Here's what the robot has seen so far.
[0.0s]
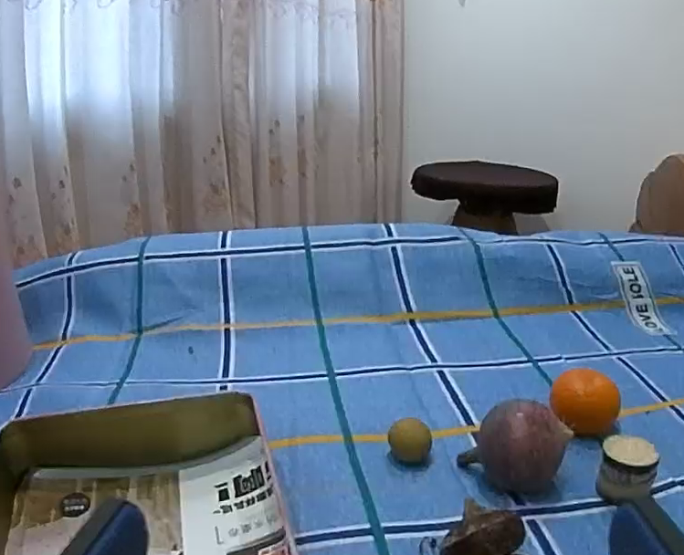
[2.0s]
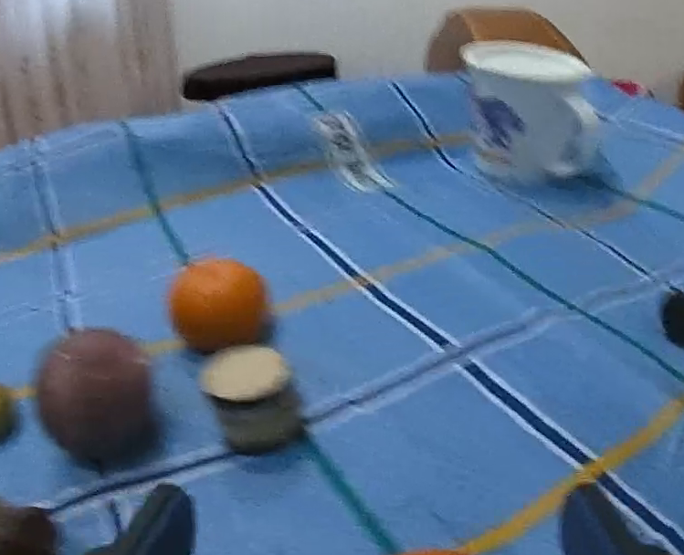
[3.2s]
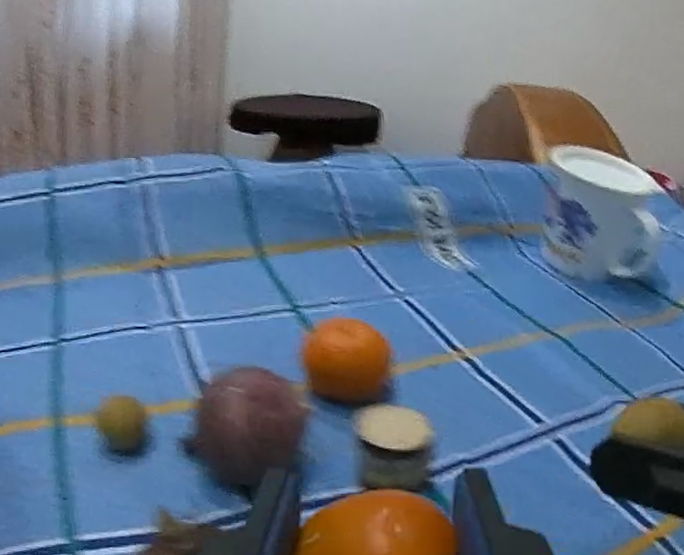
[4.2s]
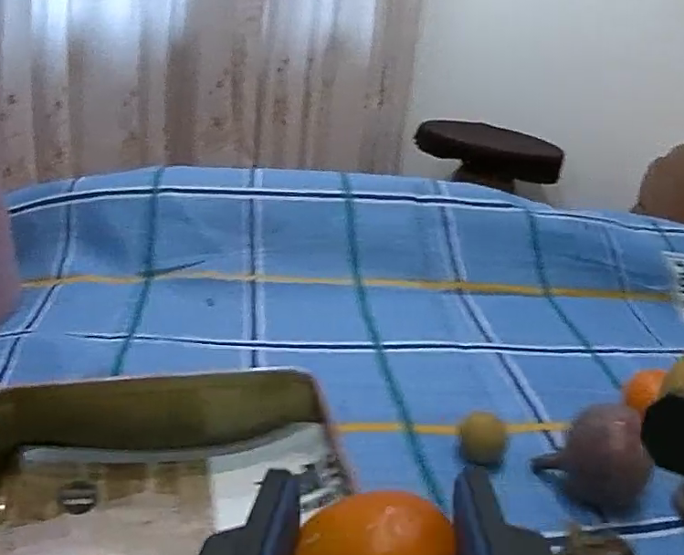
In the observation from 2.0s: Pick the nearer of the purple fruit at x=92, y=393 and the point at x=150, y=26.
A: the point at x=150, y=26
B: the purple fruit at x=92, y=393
B
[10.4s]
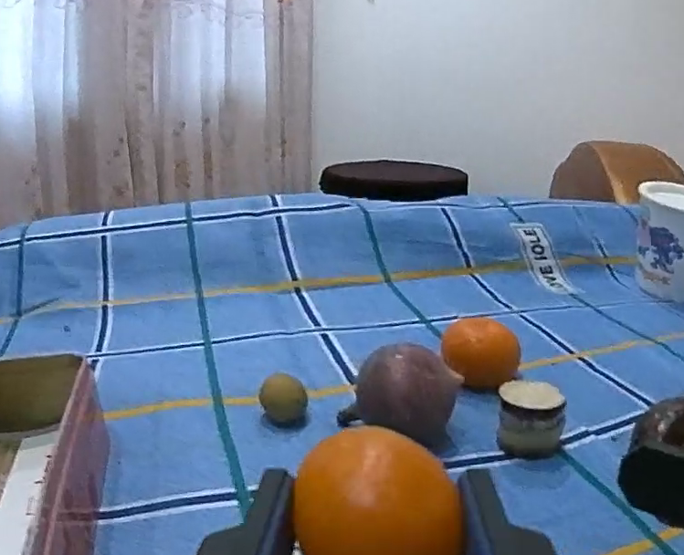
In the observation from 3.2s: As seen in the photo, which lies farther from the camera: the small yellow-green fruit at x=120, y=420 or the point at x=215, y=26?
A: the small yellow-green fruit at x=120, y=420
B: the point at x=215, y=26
B
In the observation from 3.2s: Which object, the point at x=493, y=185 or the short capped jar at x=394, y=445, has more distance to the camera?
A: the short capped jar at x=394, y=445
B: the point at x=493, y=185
B
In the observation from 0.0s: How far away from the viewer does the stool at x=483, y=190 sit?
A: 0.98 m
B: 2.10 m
B
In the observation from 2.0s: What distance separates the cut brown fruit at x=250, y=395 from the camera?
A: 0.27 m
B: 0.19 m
B
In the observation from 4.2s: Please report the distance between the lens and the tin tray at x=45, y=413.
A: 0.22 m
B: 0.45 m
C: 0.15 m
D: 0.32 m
A
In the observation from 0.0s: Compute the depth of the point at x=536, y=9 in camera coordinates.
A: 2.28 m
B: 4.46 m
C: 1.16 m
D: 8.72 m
A
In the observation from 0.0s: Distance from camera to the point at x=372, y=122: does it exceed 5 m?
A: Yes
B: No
B
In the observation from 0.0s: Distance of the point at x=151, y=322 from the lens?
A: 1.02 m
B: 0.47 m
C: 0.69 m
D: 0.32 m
B
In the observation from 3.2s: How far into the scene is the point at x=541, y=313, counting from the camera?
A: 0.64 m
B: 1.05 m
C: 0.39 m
C
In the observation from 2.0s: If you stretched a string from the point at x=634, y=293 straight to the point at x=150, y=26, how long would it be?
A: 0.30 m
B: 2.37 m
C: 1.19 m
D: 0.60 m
B
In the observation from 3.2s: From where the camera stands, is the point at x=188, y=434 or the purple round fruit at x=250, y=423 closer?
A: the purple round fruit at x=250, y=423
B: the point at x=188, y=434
A
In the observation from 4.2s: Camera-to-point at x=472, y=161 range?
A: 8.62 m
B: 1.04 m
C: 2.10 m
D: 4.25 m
C
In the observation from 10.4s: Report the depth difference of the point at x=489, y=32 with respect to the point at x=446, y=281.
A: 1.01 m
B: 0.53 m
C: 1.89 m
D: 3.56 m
C
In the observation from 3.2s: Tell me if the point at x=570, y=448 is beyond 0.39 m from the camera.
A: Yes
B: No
B
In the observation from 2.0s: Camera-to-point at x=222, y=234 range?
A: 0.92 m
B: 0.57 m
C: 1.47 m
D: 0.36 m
D
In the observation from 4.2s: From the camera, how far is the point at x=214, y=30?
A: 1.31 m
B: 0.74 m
A
